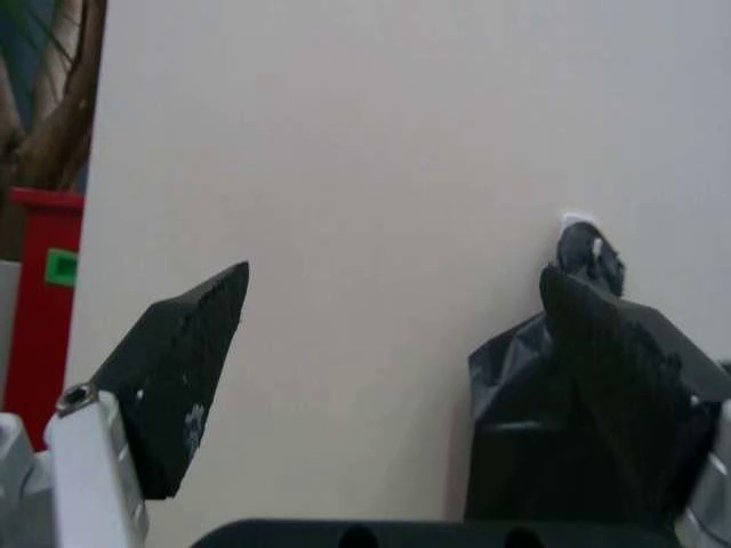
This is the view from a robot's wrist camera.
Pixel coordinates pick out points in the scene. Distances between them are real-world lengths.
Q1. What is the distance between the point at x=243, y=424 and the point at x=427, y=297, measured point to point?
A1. 0.250 m

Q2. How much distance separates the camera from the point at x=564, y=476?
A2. 0.423 m

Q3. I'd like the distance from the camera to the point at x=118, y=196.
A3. 0.427 m

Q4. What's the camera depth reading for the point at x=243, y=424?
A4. 0.440 m

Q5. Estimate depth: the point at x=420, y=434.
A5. 0.459 m

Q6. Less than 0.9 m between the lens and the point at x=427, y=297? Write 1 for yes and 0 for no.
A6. 1

